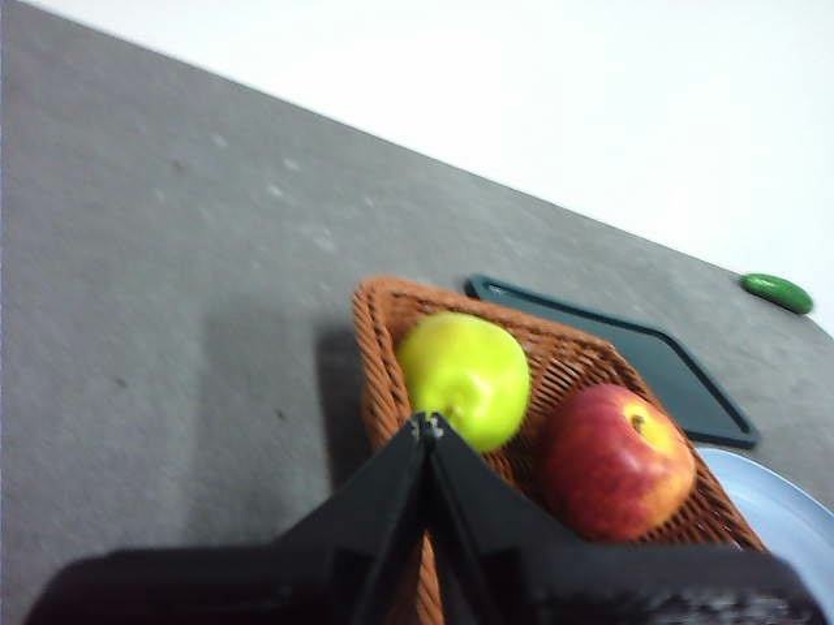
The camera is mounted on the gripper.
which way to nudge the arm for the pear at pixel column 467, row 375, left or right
Right
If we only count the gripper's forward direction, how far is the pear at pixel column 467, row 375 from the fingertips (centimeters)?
12.5 cm
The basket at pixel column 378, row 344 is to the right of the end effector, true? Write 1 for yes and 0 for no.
0
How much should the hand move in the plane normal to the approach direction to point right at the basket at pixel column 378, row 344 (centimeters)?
2.3 cm left, then 3.9 cm down
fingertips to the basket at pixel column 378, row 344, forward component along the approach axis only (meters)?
0.140 m
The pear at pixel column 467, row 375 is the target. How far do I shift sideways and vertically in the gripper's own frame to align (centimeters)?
1.8 cm right, then 4.8 cm down
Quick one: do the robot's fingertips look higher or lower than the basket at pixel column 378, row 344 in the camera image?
Lower
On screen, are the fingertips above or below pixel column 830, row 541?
Above
